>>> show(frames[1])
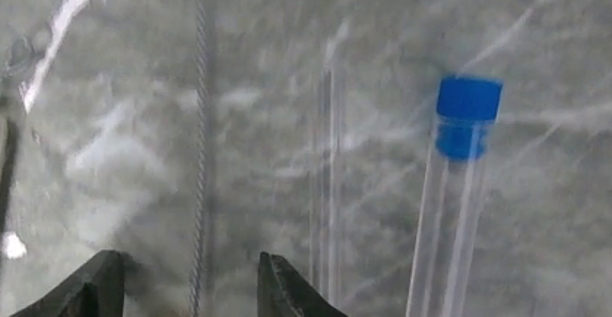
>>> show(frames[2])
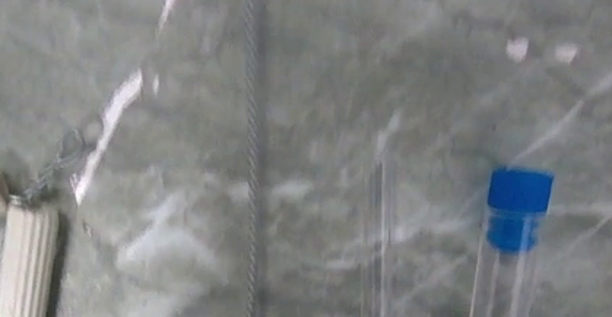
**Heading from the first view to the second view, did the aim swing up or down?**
up

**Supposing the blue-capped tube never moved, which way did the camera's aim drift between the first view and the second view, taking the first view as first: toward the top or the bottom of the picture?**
the top

